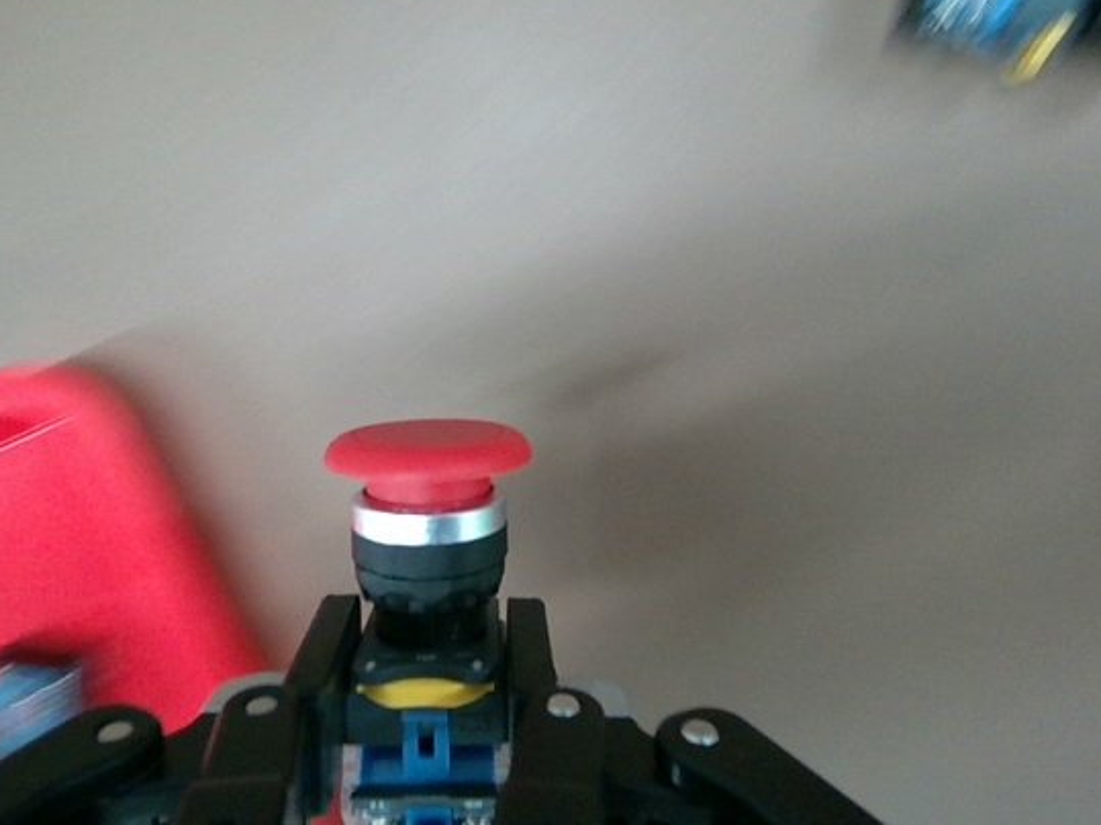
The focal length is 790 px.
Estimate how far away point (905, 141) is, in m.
0.24
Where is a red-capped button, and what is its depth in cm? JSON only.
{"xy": [417, 466], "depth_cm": 13.0}
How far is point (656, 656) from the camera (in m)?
0.28
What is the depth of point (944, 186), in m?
0.25
